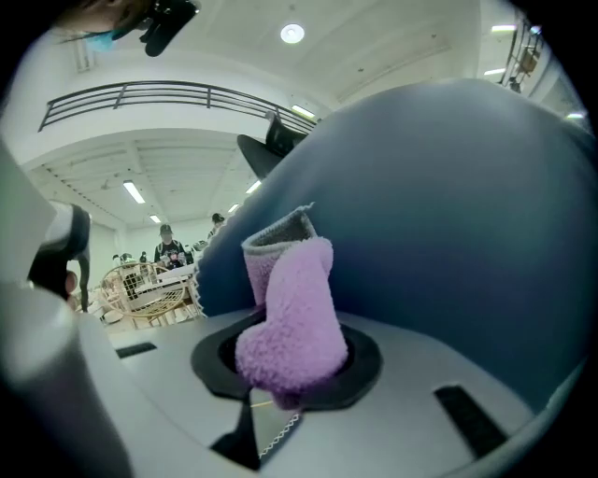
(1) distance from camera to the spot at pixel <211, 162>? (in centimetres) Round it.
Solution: Somewhere near 244 centimetres.
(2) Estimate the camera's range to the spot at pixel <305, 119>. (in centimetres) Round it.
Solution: Looks like 293 centimetres.
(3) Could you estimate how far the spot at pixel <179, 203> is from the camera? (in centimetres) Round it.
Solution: Around 359 centimetres.
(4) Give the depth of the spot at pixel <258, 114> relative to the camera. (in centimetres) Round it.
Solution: Roughly 211 centimetres from the viewpoint.
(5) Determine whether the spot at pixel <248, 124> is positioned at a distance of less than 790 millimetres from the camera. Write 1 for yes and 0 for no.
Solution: 0
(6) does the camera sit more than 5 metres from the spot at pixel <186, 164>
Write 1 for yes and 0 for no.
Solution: 0
